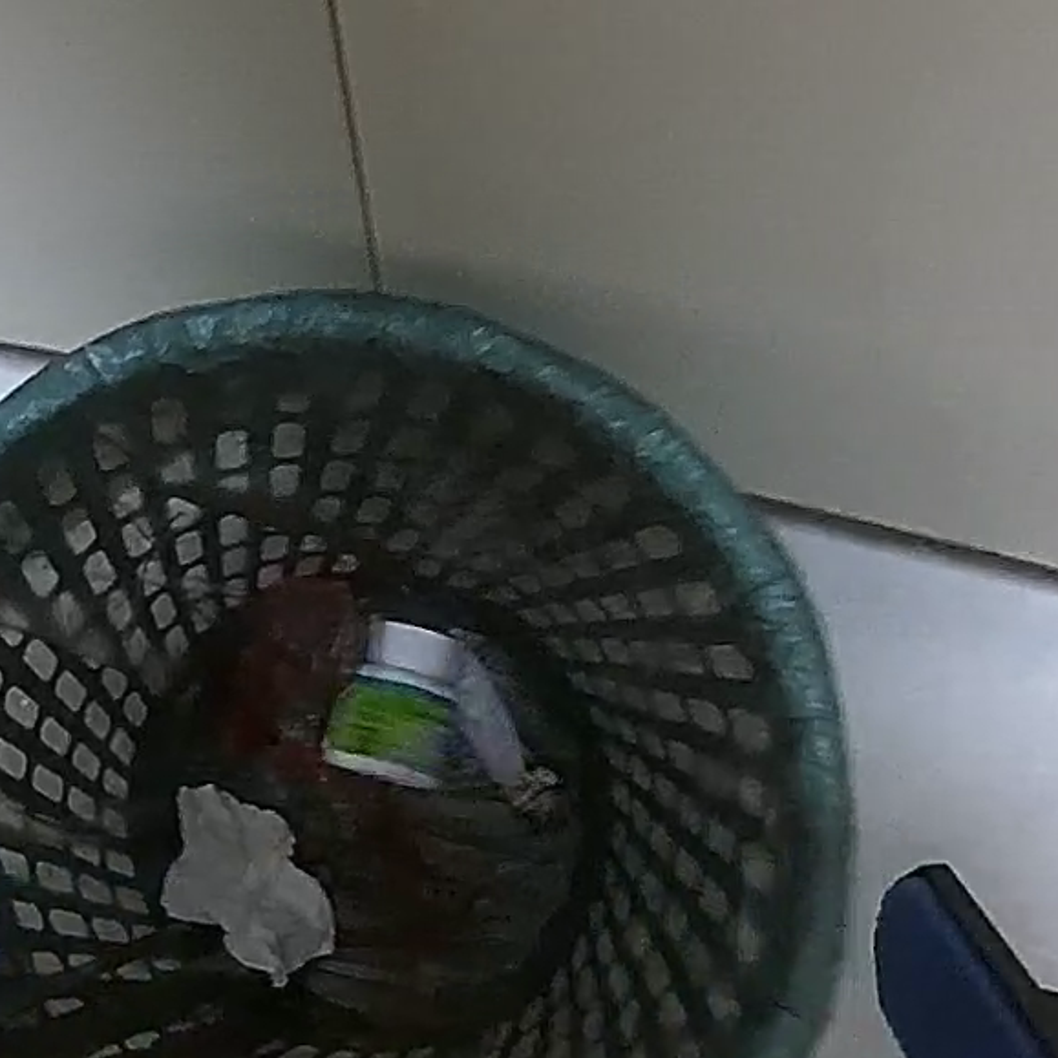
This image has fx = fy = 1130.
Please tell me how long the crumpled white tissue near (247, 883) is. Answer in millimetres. 82 millimetres
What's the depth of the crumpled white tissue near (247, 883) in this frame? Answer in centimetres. 48 centimetres
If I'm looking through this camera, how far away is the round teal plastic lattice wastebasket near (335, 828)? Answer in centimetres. 49 centimetres
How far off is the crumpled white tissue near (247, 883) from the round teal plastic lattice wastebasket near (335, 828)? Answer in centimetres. 5 centimetres
